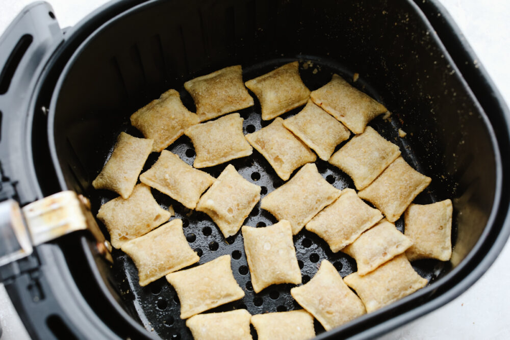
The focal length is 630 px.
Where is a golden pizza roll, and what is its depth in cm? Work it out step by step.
Location: (386, 283)
Endpoints: (356, 291), (419, 275)
Apparent size = sqrt((419 - 356)^2 + (291 - 275)^2) = 65 px
Physical size: about 3.5 cm
Depth = focal length * physical size / apparent size = 630 * 3.5 / 65 = 33.9 cm
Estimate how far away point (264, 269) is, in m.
0.340
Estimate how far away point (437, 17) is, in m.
0.320
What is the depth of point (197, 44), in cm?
36.2
